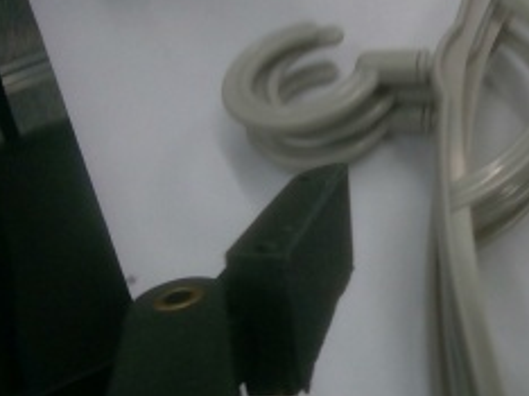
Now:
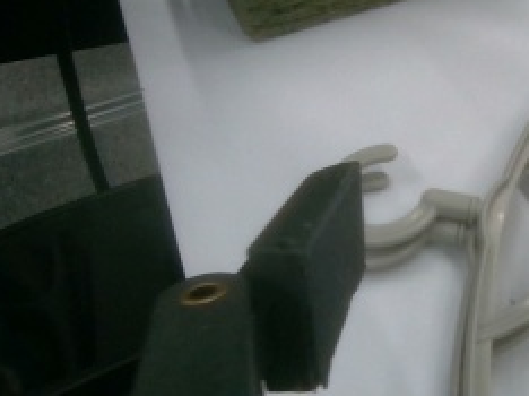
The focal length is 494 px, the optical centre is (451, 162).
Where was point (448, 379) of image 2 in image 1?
[426, 281]
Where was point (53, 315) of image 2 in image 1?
out of view
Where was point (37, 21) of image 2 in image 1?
out of view
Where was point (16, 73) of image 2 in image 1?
out of view
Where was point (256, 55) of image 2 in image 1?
out of view
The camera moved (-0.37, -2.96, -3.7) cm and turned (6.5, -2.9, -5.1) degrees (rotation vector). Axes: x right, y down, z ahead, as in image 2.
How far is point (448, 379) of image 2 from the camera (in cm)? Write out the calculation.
In image 1: (426, 281)
Lens distortion: small
With the camera's turn undone = (426, 281) rotated by (-6.5, 2.9, 5.1) degrees = (437, 340)
Shift in y = 340 − 379 = -39 px
Pixels from centre = 340 − 162 = 178 px
Depth = (focal length × move down − pixels from centre × move ahead) ÷ shift = (494 × (-2.96) − 178 × (-3.7)) ÷ (-39) = (-1462.24 − (-658.6)) ÷ (-39) = -803.64 ÷ (-39) = 20.6 cm
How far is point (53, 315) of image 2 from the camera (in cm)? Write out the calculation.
In image 1: out of view, so can't triangulate
Estimated depth ≈ 27.7 cm
